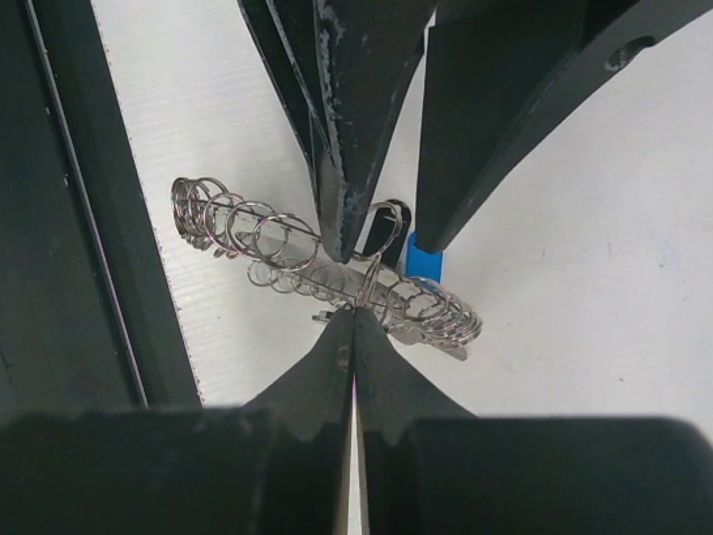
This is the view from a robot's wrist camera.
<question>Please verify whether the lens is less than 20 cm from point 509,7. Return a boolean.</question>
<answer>True</answer>
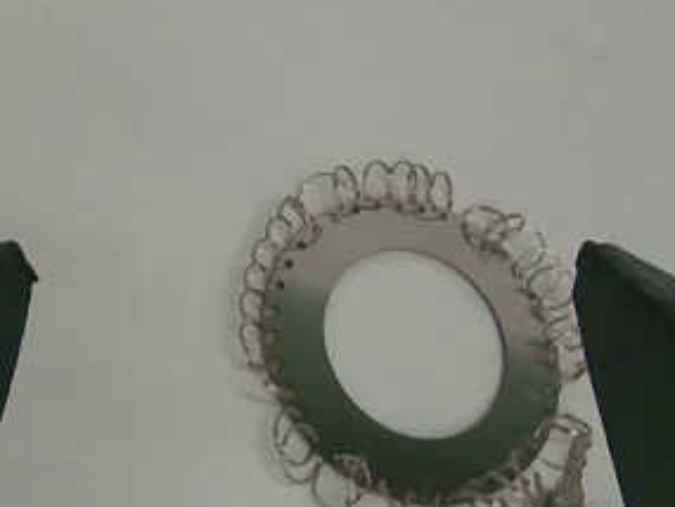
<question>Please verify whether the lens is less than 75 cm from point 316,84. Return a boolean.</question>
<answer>True</answer>
